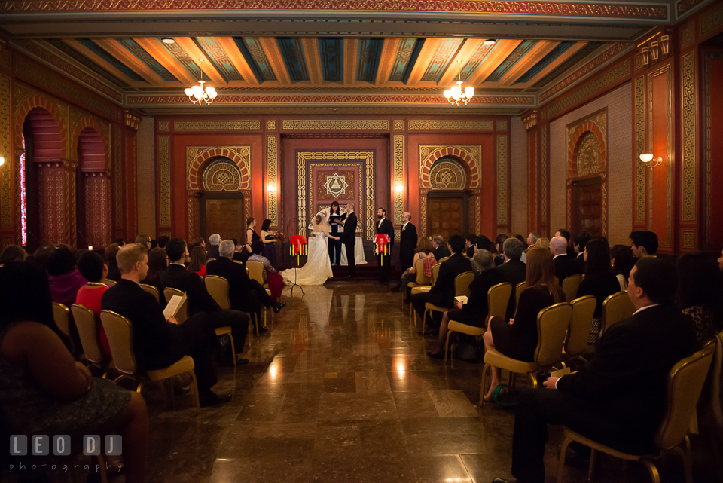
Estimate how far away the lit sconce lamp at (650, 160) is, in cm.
679.5
